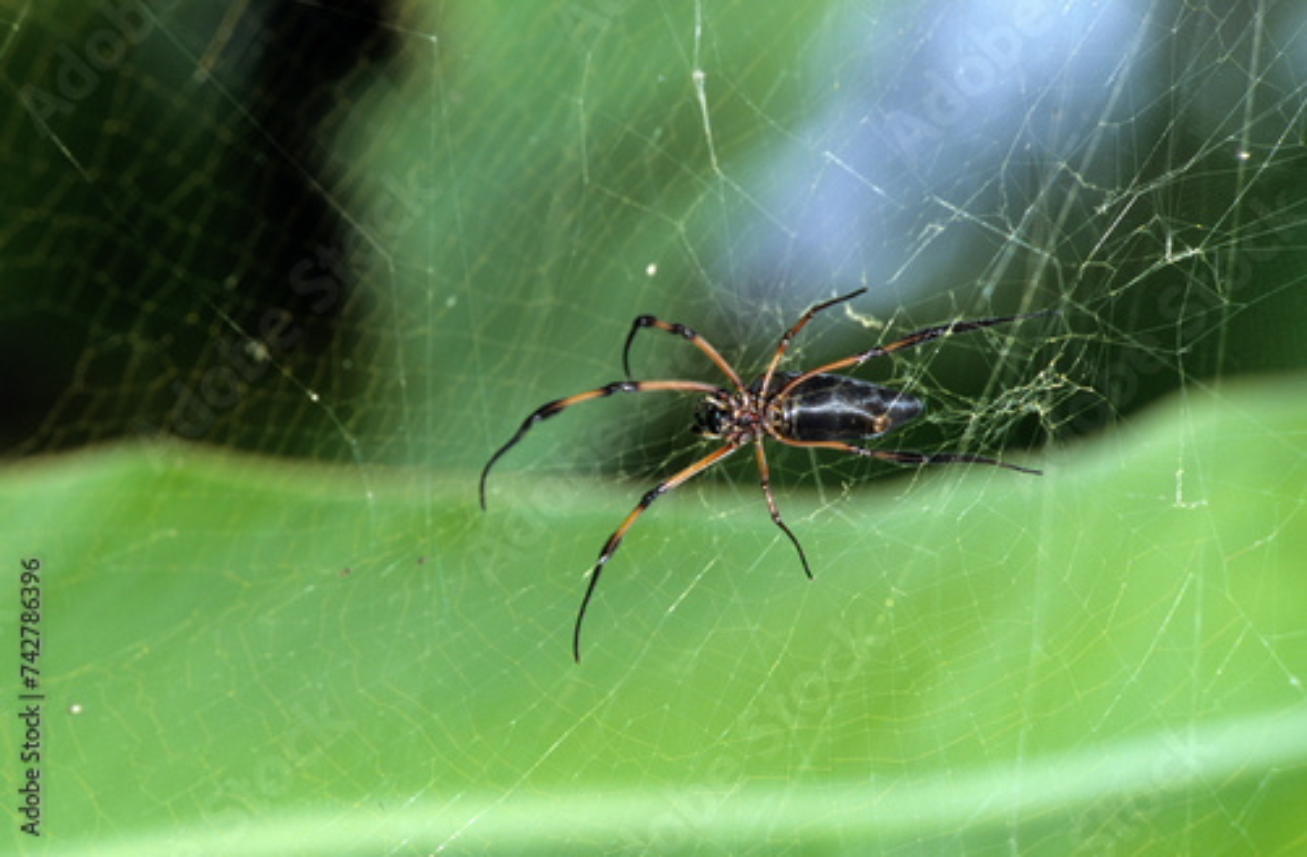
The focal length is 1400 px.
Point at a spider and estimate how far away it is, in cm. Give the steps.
Location: (769, 414)
Opposite edges: (482, 482), (1046, 314)
Size in pixels = √((1046 − 482)² + (482 − 314)²) = 588 px
Actual size ≈ 9.0 cm
Depth = focal length × actual size ÷ size in pixels = 1400 × 9.0 ÷ 588 = 21.4 cm
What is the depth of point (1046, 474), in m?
0.185
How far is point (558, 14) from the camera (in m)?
0.191
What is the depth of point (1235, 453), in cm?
17.4
